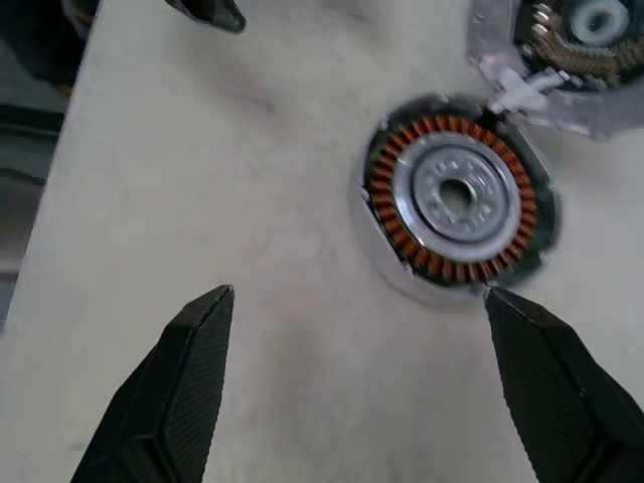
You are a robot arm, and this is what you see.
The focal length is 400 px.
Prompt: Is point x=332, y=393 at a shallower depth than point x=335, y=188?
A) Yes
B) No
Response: A) Yes

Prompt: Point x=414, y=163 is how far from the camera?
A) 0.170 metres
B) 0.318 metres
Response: A) 0.170 metres

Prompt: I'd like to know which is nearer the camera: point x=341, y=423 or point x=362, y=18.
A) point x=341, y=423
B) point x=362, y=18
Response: A) point x=341, y=423

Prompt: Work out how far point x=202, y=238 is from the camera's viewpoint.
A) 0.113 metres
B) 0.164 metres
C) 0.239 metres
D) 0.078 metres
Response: B) 0.164 metres

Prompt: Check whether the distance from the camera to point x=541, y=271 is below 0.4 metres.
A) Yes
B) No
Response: A) Yes

